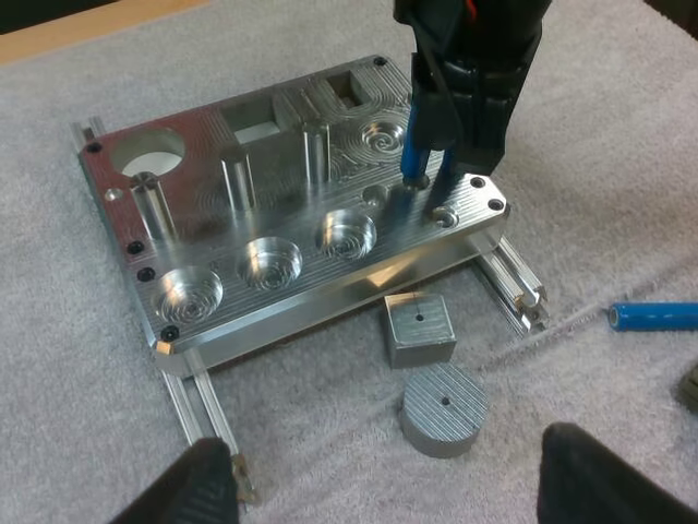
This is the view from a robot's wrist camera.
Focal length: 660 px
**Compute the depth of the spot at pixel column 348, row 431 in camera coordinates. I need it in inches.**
About 16.1 inches

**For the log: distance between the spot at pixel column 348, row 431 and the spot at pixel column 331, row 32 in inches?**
About 15.7 inches

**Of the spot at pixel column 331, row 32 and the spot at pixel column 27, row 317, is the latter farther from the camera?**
No

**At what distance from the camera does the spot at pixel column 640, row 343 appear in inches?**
About 17.8 inches

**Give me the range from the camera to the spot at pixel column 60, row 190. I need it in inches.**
About 20.2 inches

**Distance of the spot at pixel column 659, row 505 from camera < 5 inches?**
Yes

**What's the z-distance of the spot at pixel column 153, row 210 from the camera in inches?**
About 15.6 inches

